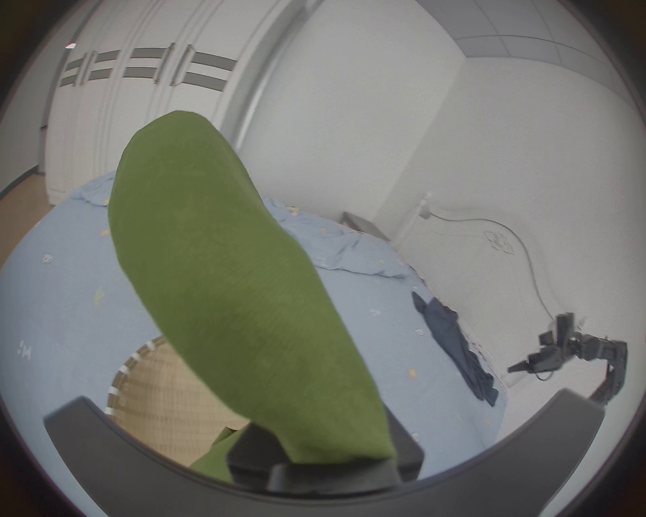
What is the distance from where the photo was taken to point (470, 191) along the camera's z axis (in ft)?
3.247

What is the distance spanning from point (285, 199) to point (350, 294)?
4.068 ft

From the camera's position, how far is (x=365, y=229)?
1555 millimetres

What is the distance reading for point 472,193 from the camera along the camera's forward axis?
97.5 centimetres

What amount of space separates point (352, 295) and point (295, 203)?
1236 mm

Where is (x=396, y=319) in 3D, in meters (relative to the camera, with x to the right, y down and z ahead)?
(0.293, 0.238, 0.637)

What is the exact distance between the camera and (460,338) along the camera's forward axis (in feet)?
2.424

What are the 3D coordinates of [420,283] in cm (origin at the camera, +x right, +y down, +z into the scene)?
(66.8, 16.9, 109.7)

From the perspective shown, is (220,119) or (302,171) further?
(302,171)

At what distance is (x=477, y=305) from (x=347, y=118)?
1725mm

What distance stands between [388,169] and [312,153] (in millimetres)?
815

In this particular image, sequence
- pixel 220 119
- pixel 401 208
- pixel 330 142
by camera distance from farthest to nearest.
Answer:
1. pixel 401 208
2. pixel 330 142
3. pixel 220 119

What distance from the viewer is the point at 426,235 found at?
1259 mm

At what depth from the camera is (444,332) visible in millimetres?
703

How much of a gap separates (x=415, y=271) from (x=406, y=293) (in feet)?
1.549

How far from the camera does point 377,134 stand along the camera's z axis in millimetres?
1395

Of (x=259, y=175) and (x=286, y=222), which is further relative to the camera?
(x=259, y=175)

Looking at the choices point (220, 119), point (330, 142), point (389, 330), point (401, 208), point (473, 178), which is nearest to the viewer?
point (389, 330)

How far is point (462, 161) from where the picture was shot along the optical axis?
1.058m

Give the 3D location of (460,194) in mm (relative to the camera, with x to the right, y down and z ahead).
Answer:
(1043, -486, 1059)

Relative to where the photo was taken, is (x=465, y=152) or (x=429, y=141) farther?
(x=429, y=141)

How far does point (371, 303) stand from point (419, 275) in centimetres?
80.6

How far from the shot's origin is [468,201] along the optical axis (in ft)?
3.270
